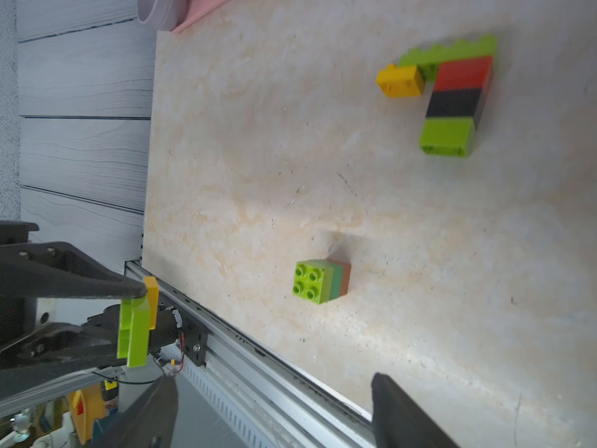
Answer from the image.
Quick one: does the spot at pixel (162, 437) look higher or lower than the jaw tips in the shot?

lower

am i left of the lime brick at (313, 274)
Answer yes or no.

yes

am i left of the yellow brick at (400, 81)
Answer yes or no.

yes

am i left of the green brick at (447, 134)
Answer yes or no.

yes

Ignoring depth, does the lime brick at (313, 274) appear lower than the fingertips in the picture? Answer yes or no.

no

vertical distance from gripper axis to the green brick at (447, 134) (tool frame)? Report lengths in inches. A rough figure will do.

up: 3in

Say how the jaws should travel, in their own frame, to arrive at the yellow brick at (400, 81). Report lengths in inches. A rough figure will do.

right: 4in, up: 4in, forward: 7in

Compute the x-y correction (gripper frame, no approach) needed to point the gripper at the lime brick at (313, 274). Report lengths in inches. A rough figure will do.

right: 1in, down: 2in

